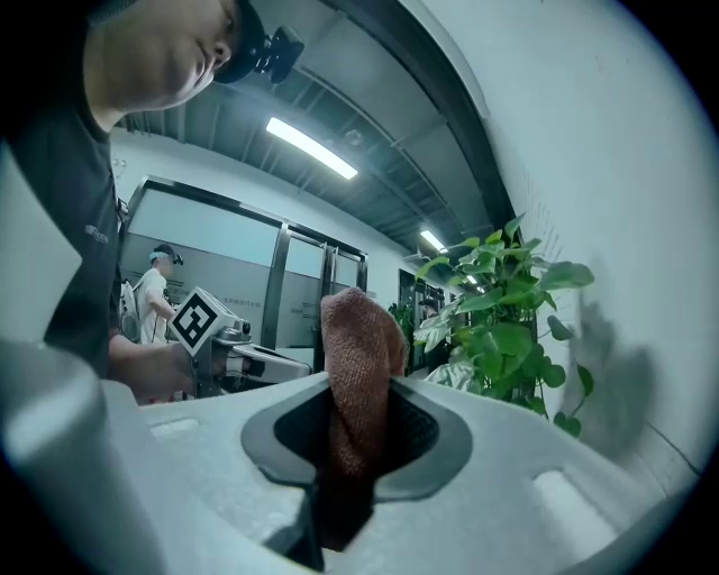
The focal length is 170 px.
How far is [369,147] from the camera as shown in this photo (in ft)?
6.054

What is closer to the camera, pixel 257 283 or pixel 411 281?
pixel 257 283

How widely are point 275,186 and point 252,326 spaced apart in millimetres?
2123

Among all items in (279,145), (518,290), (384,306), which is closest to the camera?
(518,290)

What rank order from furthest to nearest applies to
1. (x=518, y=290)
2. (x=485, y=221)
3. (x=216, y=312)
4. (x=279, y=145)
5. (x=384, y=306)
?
(x=384, y=306), (x=485, y=221), (x=279, y=145), (x=518, y=290), (x=216, y=312)

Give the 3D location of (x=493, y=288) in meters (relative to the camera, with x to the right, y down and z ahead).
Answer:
(0.450, -0.002, 0.491)

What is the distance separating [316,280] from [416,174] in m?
2.248

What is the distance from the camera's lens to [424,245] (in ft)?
13.565

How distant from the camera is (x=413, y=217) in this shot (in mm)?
3181

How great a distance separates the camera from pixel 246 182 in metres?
1.979

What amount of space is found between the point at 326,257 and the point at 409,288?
7.953ft

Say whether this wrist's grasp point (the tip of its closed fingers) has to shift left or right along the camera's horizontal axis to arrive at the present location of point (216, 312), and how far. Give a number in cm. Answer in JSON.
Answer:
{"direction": "left", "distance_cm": 16.4}

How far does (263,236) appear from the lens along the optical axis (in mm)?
2157

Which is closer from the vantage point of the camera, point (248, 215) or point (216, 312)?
point (216, 312)

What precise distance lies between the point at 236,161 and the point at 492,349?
339.4cm

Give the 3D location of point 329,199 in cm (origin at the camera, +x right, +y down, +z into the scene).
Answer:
(-57.5, -163.1, 286.2)

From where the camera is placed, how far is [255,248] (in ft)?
6.787

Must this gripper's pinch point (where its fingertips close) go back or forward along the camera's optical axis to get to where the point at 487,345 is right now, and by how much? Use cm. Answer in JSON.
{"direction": "forward", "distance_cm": 20.3}

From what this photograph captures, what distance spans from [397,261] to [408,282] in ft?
2.122

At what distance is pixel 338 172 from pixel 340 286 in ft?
5.872

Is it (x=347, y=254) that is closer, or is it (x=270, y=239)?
(x=270, y=239)

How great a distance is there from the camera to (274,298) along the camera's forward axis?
2.131 m

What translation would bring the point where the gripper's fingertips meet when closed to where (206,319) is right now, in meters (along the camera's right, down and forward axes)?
(-0.175, -0.017, 0.050)

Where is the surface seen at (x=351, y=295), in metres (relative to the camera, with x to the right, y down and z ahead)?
(-0.006, 0.004, 0.100)

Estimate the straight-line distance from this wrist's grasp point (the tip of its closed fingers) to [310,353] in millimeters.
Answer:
2545

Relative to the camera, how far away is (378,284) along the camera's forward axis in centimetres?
351.7

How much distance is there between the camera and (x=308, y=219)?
261.3 cm
